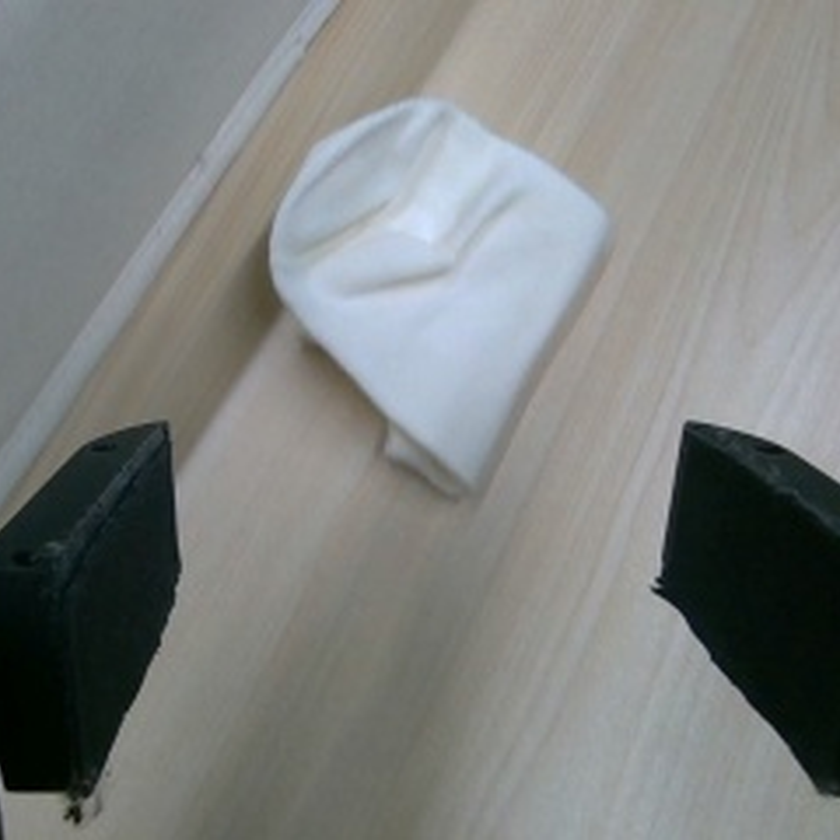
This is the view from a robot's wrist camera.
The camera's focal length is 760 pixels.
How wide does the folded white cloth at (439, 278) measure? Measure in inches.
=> Around 3.0 in
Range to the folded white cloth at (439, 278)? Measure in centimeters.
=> Around 19.9 cm
